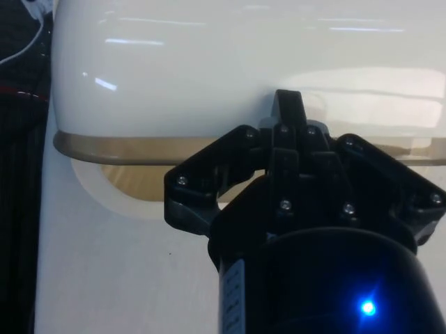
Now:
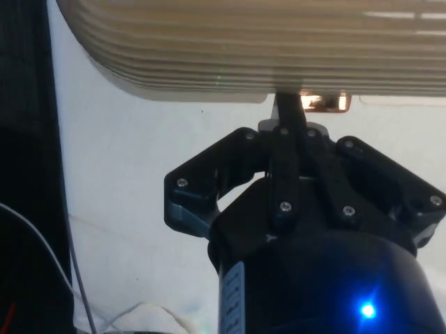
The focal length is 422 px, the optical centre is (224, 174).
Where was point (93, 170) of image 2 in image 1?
[65, 318]
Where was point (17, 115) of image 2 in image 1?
out of view
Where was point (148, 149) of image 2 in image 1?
[121, 294]
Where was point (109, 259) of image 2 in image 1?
out of view
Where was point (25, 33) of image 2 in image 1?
[5, 203]
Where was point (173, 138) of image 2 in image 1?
[145, 281]
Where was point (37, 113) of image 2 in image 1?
[5, 279]
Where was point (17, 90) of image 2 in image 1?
out of view
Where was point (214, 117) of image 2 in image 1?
[183, 259]
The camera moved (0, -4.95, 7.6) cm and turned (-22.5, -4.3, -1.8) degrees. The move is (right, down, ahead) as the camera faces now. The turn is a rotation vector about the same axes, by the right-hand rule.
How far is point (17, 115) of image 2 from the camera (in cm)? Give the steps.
In image 1: out of view, so can't triangulate
Depth ≈ 145.1 cm
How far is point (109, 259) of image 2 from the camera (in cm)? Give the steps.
In image 1: out of view, so can't triangulate
Depth ≈ 75.3 cm
